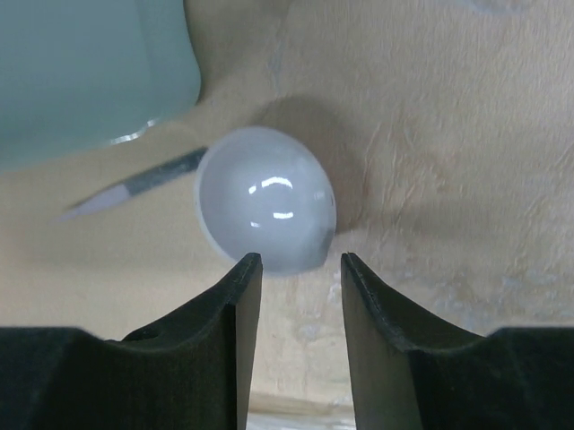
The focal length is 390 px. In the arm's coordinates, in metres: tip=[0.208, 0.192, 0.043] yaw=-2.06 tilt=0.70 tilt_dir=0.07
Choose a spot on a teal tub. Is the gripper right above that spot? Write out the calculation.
Teal tub: pixel (34, 73)
Spot straight below the gripper: (317, 246)
Gap right in the picture ≈ -0.052 m
Gap up in the picture ≈ 0.066 m
Picture right, in the arm's axes = (cos(yaw), sin(yaw)) = (cos(-2.06), sin(-2.06)) = (-0.470, -0.883)
Picture up, in the arm's axes = (-sin(yaw), cos(yaw)) = (0.883, -0.470)
Move = gap right * picture right + gap up * picture up = -0.052 * (-0.470, -0.883) + 0.066 * (0.883, -0.470) = (0.083, 0.015) m
Goal = tip + move = (0.208, 0.192) + (0.083, 0.015) = (0.291, 0.207) m
Distance to move = sqrt(0.083^2 + 0.015^2) = 0.084 m
Lined up (within 0.02 m)? 0.084 >= 0.02, so no
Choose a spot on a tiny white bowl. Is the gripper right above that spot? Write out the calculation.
Tiny white bowl: pixel (268, 199)
Spot straight below the gripper: (317, 246)
Gap right in the picture ≈ -0.023 m
Gap up in the picture ≈ 0.017 m
Picture right, in the arm's axes = (cos(yaw), sin(yaw)) = (cos(-2.06), sin(-2.06)) = (-0.470, -0.883)
Picture up, in the arm's axes = (-sin(yaw), cos(yaw)) = (0.883, -0.470)
Move = gap right * picture right + gap up * picture up = -0.023 * (-0.470, -0.883) + 0.017 * (0.883, -0.470) = (0.026, 0.012) m
Goal = tip + move = (0.208, 0.192) + (0.026, 0.012) = (0.234, 0.204) m
Distance to move = sqrt(0.026^2 + 0.012^2) = 0.029 m
Lined up (within 0.02 m)? 0.029 >= 0.02, so no
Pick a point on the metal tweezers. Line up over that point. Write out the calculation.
Metal tweezers: pixel (143, 184)
Spot straight below the gripper: (317, 246)
Gap right in the picture ≈ -0.109 m
Gap up in the picture ≈ 0.013 m
Picture right, in the arm's axes = (cos(yaw), sin(yaw)) = (cos(-2.06), sin(-2.06)) = (-0.470, -0.883)
Picture up, in the arm's axes = (-sin(yaw), cos(yaw)) = (0.883, -0.470)
Move = gap right * picture right + gap up * picture up = -0.109 * (-0.470, -0.883) + 0.013 * (0.883, -0.470) = (0.063, 0.090) m
Goal = tip + move = (0.208, 0.192) + (0.063, 0.090) = (0.271, 0.282) m
Distance to move = sqrt(0.063^2 + 0.090^2) = 0.110 m
Lined up already (within 0.02 m)? 0.110 >= 0.02, so no
